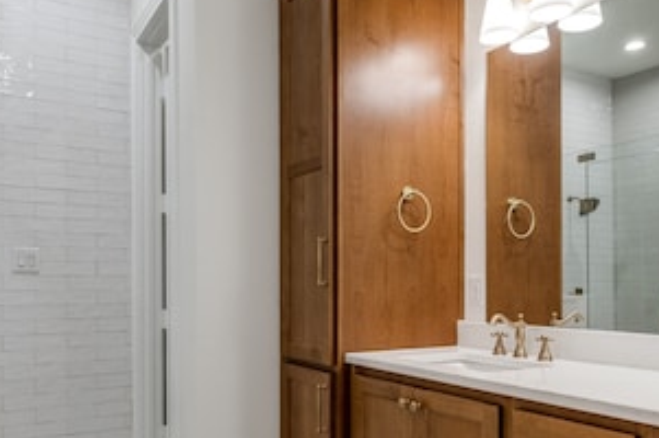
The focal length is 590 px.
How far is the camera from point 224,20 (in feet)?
8.07

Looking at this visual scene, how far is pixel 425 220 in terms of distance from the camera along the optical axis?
2337mm

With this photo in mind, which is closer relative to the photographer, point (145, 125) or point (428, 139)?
point (428, 139)

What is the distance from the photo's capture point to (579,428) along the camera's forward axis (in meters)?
1.27

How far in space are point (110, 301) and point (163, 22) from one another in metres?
1.43

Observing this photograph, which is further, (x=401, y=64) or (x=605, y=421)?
(x=401, y=64)

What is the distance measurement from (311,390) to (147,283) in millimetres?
1303

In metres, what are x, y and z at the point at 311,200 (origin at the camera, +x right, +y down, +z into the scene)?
(-0.07, -0.06, 2.26)

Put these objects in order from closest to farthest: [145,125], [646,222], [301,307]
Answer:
1. [646,222]
2. [301,307]
3. [145,125]

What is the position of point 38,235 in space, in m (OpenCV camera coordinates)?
(-1.49, 0.10, 3.01)

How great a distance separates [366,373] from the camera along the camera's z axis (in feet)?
6.54

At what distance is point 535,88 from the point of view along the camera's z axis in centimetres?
230

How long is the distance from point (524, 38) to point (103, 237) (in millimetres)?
2243

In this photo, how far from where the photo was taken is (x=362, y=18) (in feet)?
7.43

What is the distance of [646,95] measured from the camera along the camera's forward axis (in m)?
1.97

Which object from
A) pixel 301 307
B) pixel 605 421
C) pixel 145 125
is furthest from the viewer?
pixel 145 125

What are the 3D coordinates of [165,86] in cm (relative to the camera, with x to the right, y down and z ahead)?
(-87, -68, 323)

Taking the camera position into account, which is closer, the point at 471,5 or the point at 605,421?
the point at 605,421

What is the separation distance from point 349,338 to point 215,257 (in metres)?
0.63

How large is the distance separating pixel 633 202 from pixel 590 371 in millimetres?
586

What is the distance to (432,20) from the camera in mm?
2471

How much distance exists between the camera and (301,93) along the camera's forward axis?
7.78 feet

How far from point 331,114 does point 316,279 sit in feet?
1.95
